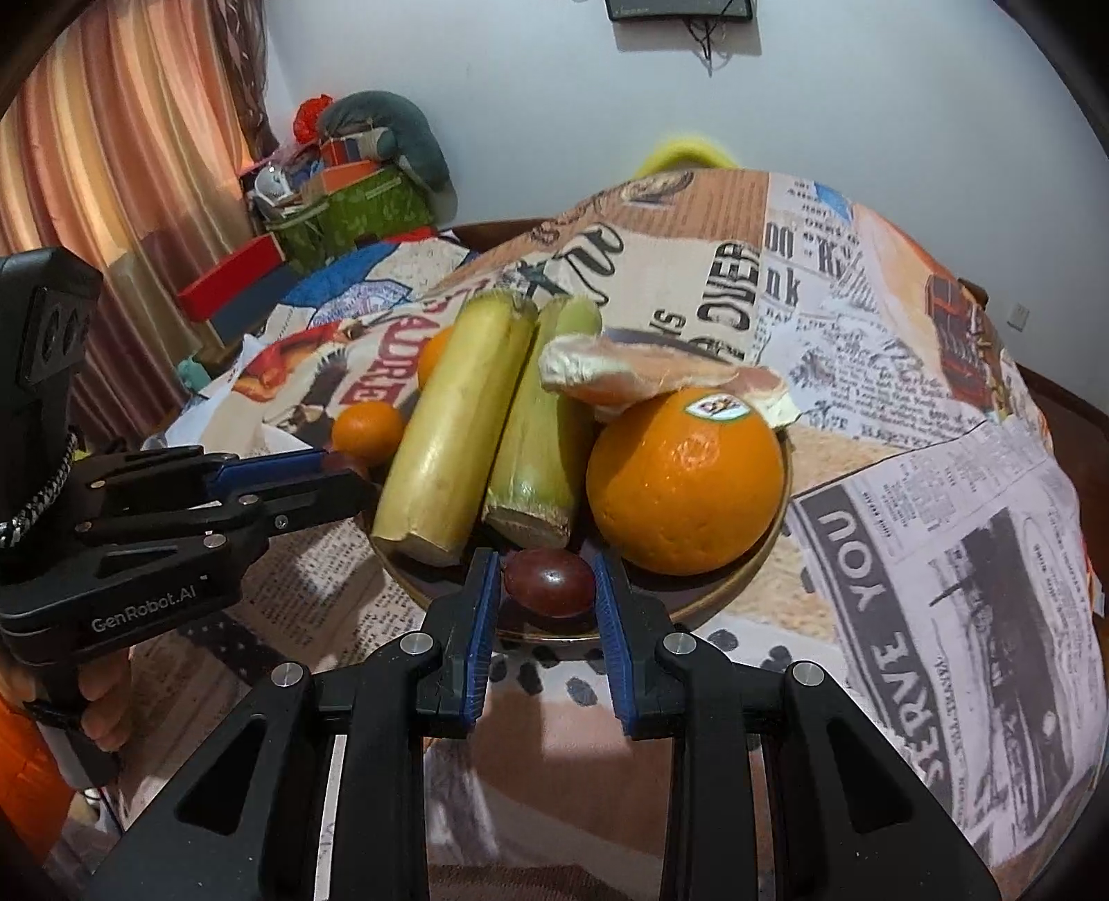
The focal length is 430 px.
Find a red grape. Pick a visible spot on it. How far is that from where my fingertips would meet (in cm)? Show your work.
Where the fingertips would meet: pixel (545, 577), depth: about 12.9 cm
Red grape: pixel (548, 581), depth: about 11.5 cm
Ahead = object depth - fingertip depth = 11.5 - 12.9 = -1.4 cm
Right of the fingertips: about 0.1 cm
Down from the fingertips: about -0.3 cm
Distance = sqrt(ahead^2 + right^2 + down^2) = sqrt((-1.4)^2 + 0.1^2 + (-0.3)^2) = 1.4 cm
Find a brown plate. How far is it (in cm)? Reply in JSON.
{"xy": [714, 597], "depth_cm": 12.5}
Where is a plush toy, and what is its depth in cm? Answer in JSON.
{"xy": [414, 129], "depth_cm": 113.0}
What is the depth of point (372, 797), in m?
0.042
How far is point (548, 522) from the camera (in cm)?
14.1
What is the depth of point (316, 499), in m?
0.132
